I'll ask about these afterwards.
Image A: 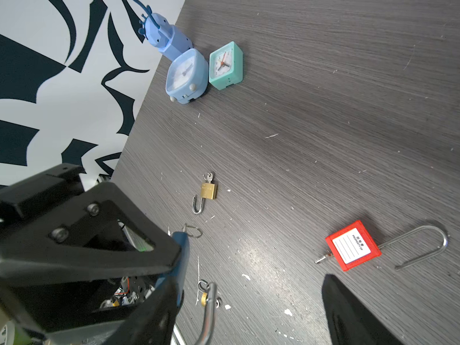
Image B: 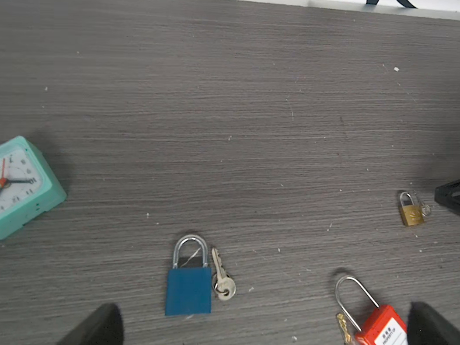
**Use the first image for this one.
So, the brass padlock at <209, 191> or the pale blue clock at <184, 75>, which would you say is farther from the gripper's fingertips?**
The pale blue clock.

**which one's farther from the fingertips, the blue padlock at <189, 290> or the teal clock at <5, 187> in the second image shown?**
The teal clock.

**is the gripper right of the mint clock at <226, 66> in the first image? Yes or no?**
Yes.

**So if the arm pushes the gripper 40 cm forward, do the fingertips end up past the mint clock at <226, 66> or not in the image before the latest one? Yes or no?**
Yes.

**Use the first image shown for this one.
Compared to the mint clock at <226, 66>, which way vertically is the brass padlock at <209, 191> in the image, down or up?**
Down.

